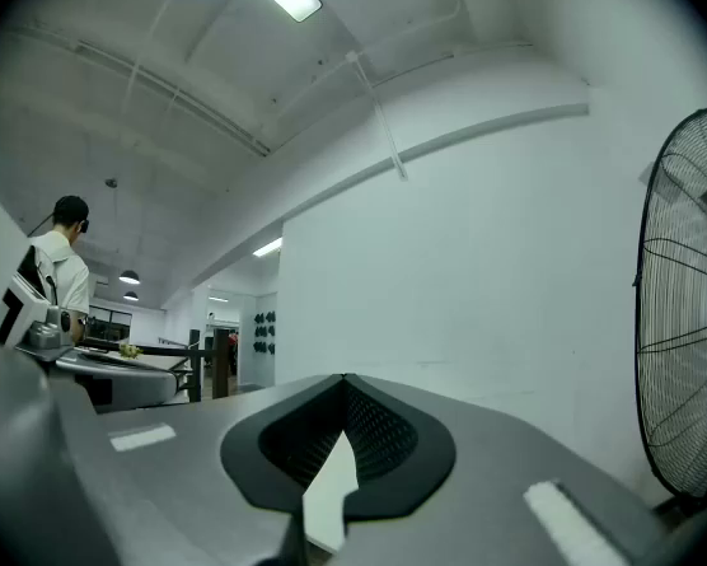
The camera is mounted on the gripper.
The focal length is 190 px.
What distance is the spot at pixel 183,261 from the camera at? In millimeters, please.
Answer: The depth is 3269 mm.
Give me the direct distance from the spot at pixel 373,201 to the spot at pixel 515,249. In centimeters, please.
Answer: Estimated: 73.7 cm.
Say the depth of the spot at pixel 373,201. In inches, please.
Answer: The camera is 40.3 in from the spot at pixel 373,201.
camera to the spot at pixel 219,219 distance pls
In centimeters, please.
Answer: The depth is 245.4 cm.
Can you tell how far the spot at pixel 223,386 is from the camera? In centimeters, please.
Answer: Around 169.8 cm.
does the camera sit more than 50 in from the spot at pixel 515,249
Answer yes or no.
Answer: No.
